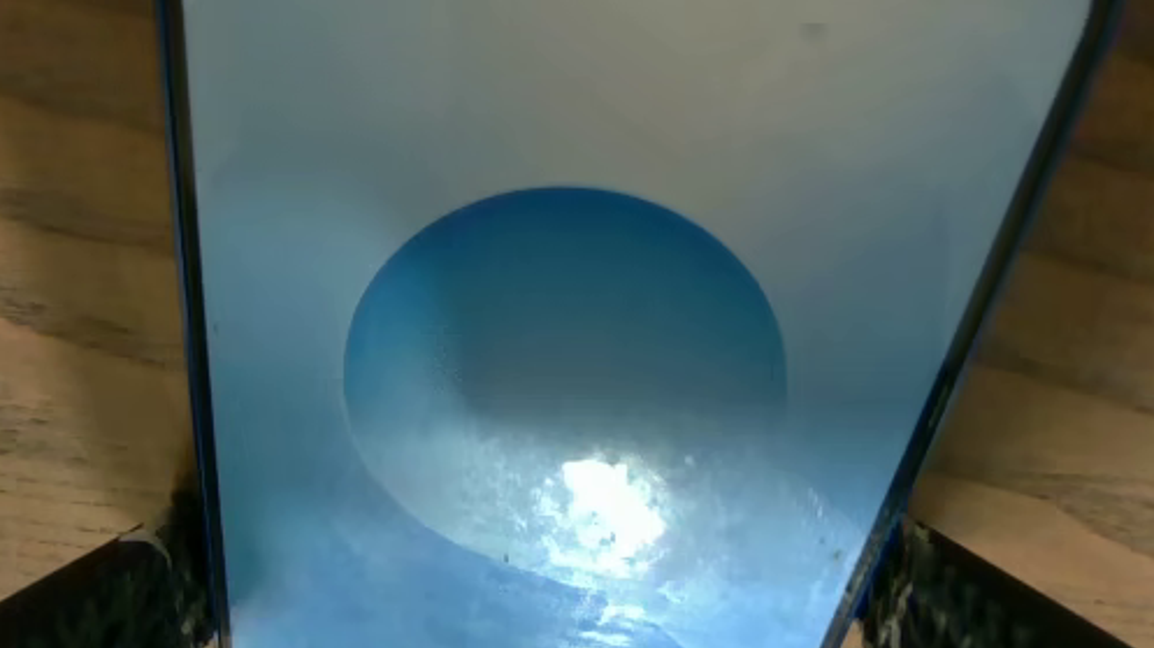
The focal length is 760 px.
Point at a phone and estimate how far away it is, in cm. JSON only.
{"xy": [621, 126], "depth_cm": 6.5}
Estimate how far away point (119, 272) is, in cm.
7.9
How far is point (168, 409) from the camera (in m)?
0.086
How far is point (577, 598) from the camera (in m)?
0.086
